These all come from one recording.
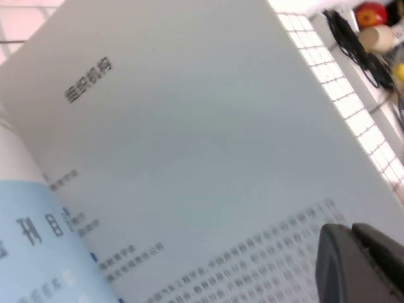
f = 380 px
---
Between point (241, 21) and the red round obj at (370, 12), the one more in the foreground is point (241, 21).
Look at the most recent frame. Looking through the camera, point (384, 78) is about 106.2 cm away.
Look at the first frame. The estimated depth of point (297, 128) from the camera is 19.7 cm.
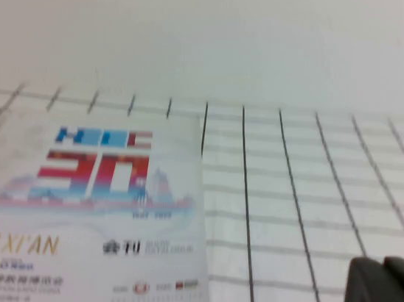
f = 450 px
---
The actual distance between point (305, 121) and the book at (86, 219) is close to 32.4 cm.
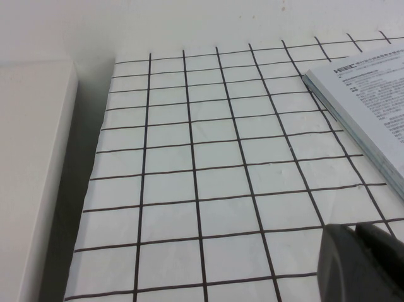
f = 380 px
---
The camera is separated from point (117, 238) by 30.7 cm.
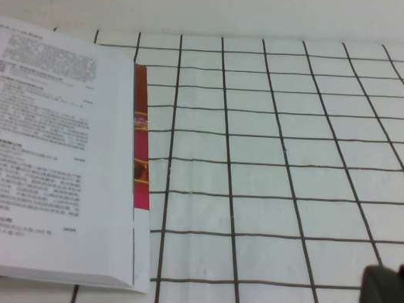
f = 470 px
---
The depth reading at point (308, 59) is 55.8 cm.
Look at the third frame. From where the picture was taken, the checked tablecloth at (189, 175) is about 36.1 cm away.
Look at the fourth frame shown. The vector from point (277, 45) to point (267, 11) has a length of 4.4 cm.
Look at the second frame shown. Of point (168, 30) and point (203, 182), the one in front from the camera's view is point (203, 182).
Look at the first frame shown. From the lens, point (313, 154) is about 19.5 cm away.
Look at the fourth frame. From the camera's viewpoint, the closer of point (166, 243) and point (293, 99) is point (166, 243).
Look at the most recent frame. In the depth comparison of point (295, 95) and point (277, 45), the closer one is point (295, 95).
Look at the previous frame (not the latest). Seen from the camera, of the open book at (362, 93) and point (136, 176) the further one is the open book at (362, 93).
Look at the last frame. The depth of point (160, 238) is 34.7 cm.
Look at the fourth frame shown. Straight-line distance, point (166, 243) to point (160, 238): 0.7 cm.
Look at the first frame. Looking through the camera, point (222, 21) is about 20.3 cm away.
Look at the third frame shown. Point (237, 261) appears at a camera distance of 28.7 cm.
